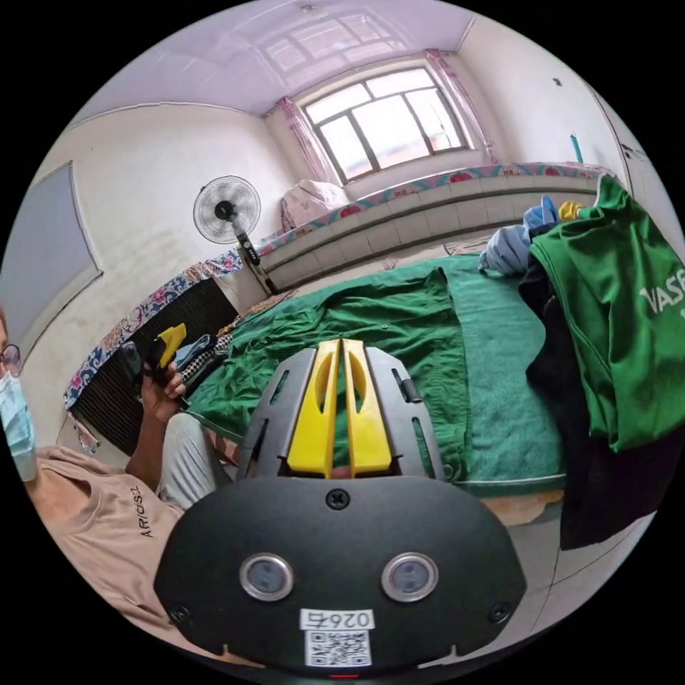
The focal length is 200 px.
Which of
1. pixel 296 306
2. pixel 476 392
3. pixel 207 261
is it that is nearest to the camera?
pixel 476 392

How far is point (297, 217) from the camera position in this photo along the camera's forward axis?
265.3cm

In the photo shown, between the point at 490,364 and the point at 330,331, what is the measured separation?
0.558 metres

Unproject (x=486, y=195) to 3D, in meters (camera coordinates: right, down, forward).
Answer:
(1.207, -1.292, 1.141)

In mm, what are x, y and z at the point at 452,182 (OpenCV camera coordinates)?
(895, -1374, 1175)

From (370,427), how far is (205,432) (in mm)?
854

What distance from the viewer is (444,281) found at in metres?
0.653

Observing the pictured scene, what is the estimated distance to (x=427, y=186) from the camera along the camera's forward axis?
127.0cm

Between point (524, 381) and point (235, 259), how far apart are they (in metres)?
2.441

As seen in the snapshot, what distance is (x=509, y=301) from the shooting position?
491 millimetres

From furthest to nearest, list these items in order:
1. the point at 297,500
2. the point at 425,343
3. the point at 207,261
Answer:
the point at 207,261 > the point at 425,343 > the point at 297,500

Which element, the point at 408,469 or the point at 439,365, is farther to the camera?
the point at 439,365

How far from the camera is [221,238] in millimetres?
1422

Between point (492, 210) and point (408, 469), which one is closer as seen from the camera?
point (408, 469)

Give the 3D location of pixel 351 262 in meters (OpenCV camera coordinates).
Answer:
(0.065, -0.862, 1.898)

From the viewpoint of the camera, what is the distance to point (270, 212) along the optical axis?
2561mm

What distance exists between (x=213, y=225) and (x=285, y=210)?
1853mm

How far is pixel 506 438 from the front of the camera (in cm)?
26.8

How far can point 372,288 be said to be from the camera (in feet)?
2.832

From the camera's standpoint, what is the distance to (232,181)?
45.41 inches

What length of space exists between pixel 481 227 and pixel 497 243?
1.205m

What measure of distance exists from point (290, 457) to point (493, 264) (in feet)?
2.828

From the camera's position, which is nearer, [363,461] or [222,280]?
[363,461]
